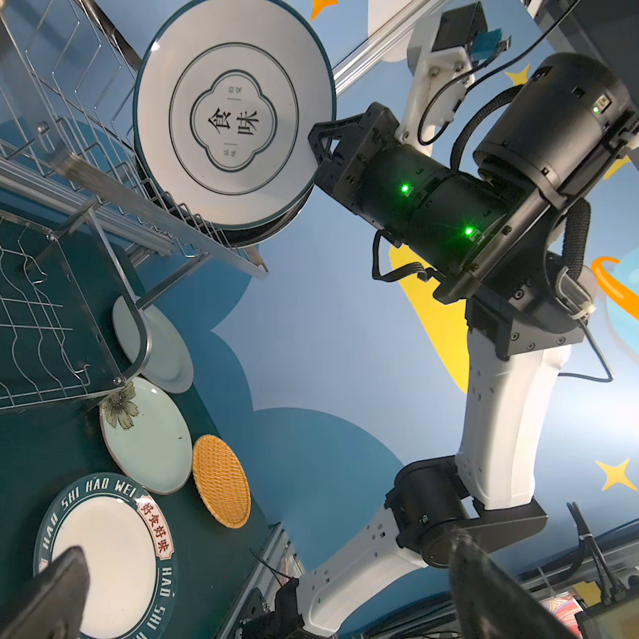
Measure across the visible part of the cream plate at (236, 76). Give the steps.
Actual size ≈ 19.1 cm
Edges: (134, 114), (334, 114)
Size in pixels = 334 − 134 = 200 px
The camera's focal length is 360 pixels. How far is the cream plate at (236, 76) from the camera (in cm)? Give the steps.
Distance from the camera = focal length × actual size ÷ size in pixels = 360 × 19.1 ÷ 200 = 34.4 cm
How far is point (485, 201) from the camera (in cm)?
23.0
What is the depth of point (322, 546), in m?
0.814
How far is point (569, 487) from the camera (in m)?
0.664
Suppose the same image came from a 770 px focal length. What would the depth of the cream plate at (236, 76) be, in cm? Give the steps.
Distance from the camera = focal length × actual size ÷ size in pixels = 770 × 19.1 ÷ 200 = 73.5 cm
